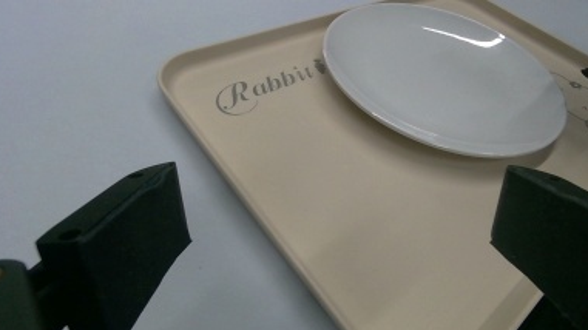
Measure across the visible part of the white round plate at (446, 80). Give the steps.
Real size ≈ 19.9 cm
Opposite edges: (327, 30), (561, 130)
Size in pixels = √((561 − 327)² + (130 − 30)²) = 254 px
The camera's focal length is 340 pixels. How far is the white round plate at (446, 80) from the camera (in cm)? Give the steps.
Distance = focal length × real size / size in pixels = 340 × 19.9 / 254 = 26.6 cm
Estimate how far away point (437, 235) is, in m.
0.196
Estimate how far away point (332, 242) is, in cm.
18.2
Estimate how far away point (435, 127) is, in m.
0.252
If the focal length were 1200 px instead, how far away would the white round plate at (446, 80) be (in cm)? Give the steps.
Distance = focal length × real size / size in pixels = 1200 × 19.9 / 254 = 94.0 cm
